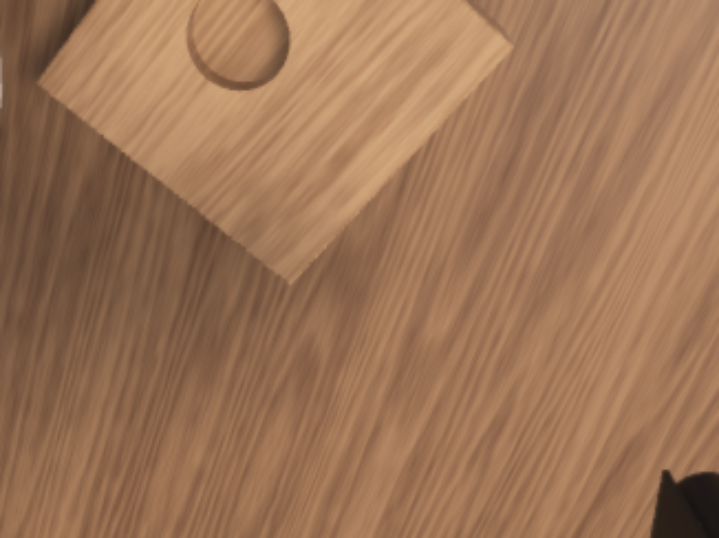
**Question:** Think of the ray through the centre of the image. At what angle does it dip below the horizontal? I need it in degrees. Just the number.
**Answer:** 67

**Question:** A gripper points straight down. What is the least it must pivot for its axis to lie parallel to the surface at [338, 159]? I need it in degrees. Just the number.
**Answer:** 90

